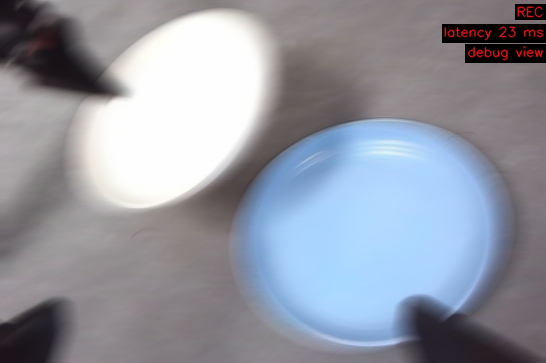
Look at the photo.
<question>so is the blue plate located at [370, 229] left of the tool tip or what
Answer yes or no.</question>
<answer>No</answer>
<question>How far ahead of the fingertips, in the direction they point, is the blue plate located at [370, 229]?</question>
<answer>24.5 cm</answer>
